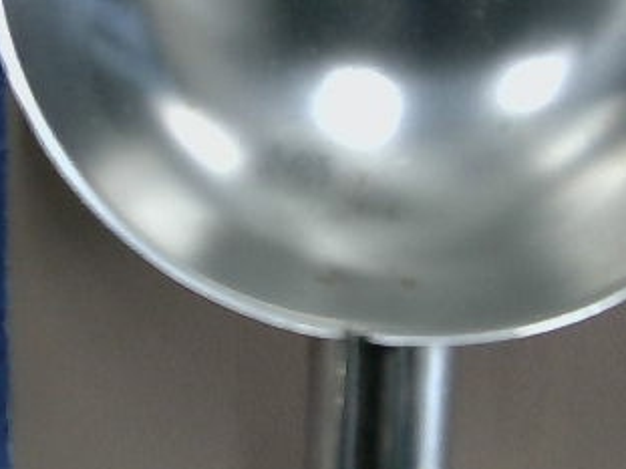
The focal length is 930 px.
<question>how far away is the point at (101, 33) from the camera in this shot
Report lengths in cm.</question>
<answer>12.3 centimetres</answer>
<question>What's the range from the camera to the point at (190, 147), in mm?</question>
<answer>126 millimetres</answer>
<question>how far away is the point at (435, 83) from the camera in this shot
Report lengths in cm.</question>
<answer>13.1 centimetres</answer>
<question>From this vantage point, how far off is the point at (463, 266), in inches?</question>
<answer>5.0 inches</answer>
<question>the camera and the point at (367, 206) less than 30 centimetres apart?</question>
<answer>yes</answer>
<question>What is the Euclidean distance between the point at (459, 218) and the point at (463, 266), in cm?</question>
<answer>0.7 centimetres</answer>
